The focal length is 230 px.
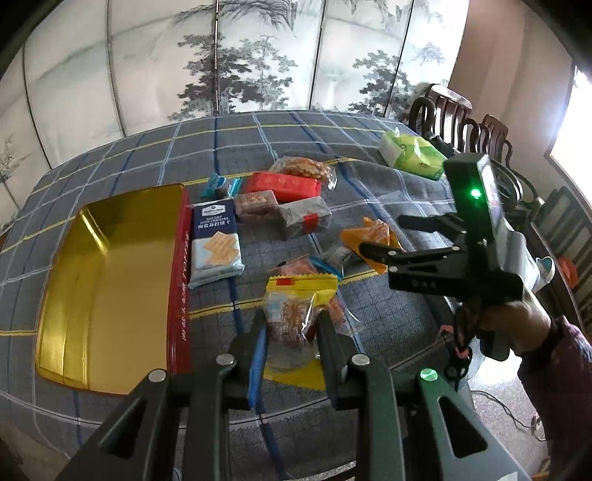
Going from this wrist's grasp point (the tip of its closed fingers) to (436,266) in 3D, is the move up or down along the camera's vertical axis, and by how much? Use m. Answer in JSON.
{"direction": "up", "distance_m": 0.026}

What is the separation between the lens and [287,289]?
0.120m

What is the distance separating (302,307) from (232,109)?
1.087 metres

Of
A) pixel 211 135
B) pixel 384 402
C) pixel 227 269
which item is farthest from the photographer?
pixel 211 135

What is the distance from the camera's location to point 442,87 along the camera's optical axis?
939mm

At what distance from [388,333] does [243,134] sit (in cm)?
46.3

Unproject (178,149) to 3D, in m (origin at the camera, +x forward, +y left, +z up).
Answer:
(0.394, 0.236, 0.222)

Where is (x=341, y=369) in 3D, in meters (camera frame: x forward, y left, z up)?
(0.072, -0.018, -0.040)

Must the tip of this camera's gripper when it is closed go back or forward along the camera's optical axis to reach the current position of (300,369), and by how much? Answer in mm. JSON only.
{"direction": "back", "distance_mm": 32}

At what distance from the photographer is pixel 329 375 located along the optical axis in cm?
7.3

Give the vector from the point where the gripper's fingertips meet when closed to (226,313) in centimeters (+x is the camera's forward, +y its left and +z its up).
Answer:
(7.4, 6.1, -2.0)

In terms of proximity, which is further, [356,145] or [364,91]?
[364,91]

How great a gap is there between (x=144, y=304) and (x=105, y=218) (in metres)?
0.158

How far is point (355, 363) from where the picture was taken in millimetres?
73

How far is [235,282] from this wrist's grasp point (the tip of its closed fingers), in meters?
0.112

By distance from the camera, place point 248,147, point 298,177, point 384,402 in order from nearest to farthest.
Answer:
point 384,402
point 298,177
point 248,147

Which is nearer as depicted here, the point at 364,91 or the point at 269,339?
the point at 269,339

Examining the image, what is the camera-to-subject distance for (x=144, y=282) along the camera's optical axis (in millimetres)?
214

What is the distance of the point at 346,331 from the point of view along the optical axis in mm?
206

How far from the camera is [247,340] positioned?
91mm

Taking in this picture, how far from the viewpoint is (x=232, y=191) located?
297 mm

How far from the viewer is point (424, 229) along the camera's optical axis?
23.9cm

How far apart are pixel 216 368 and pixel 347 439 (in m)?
0.152

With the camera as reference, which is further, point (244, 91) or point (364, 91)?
point (364, 91)

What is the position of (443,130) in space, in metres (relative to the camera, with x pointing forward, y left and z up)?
(1.127, -1.043, 0.866)

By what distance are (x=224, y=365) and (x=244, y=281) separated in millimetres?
156

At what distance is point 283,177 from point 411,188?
0.234 meters
